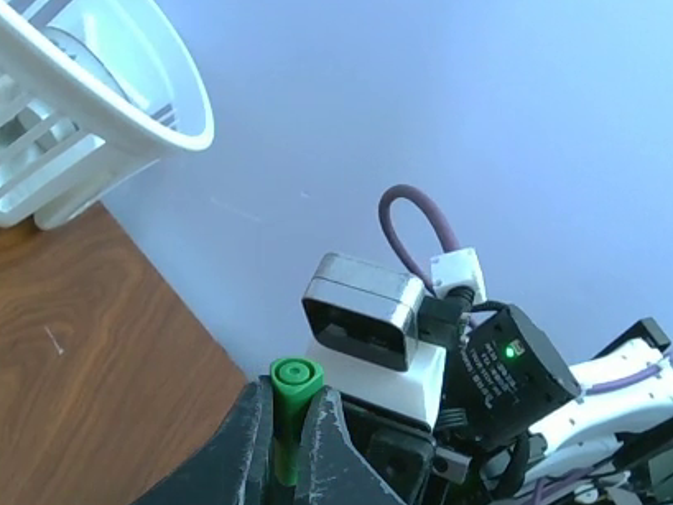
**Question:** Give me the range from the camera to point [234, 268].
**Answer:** From the viewpoint of this photo, point [234, 268] is 756 millimeters away.

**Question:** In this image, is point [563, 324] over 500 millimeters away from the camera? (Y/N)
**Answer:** Y

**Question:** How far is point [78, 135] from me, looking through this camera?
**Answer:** From the viewpoint of this photo, point [78, 135] is 430 millimeters away.

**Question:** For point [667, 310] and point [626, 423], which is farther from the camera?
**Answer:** Between point [667, 310] and point [626, 423], the greater distance from the camera belongs to point [667, 310].

